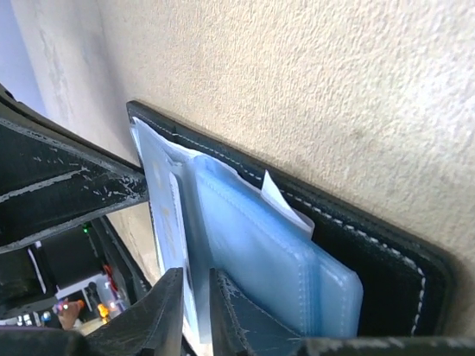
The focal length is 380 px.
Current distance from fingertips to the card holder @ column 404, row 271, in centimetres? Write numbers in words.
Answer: Nine centimetres
